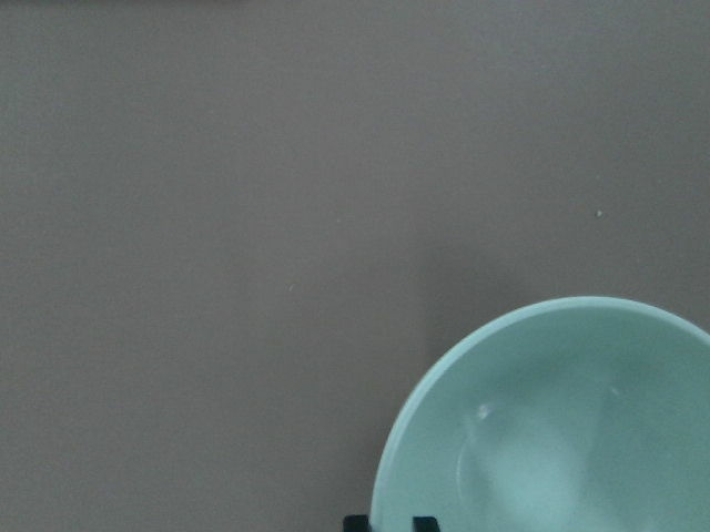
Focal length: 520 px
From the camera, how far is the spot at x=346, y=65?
About 218 millimeters.

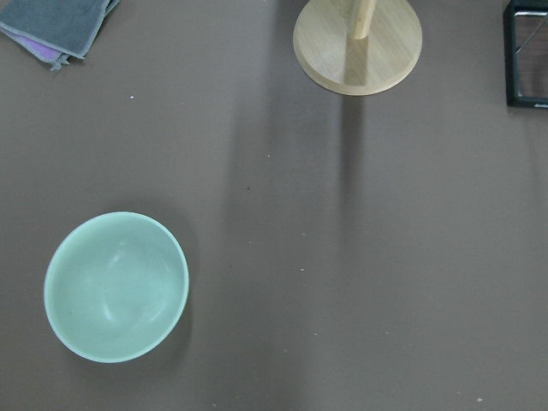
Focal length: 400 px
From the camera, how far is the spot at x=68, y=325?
About 371 millimeters.

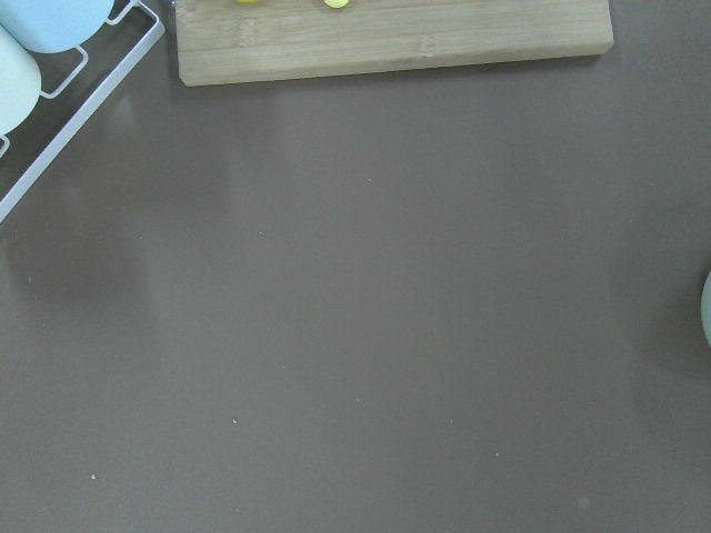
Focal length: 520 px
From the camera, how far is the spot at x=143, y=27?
About 402 millimeters.

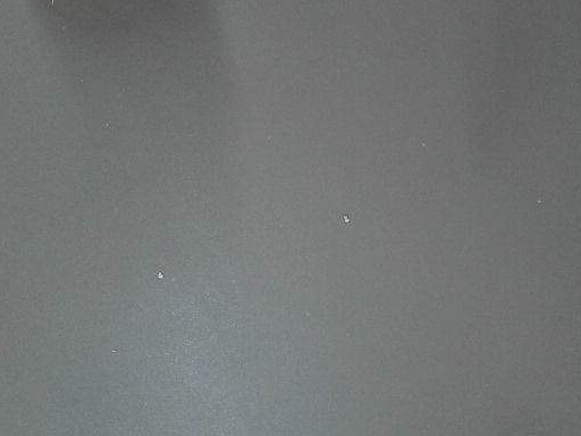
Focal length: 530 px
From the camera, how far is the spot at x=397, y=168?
About 258 millimeters.

